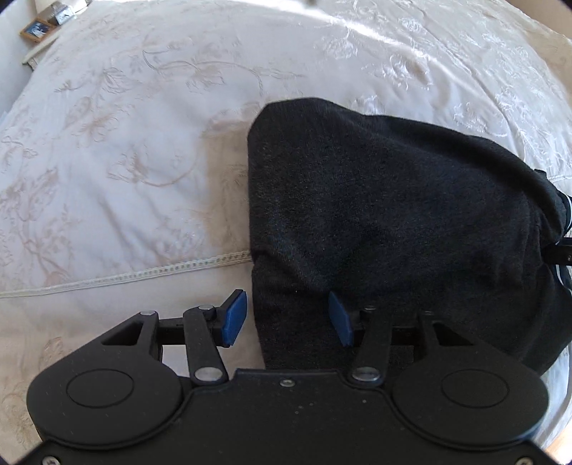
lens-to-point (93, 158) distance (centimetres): 20.3
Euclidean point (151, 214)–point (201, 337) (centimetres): 13.7
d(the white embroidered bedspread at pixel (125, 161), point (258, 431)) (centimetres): 23.7
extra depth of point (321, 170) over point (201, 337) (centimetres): 7.5
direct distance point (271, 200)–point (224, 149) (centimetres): 7.6
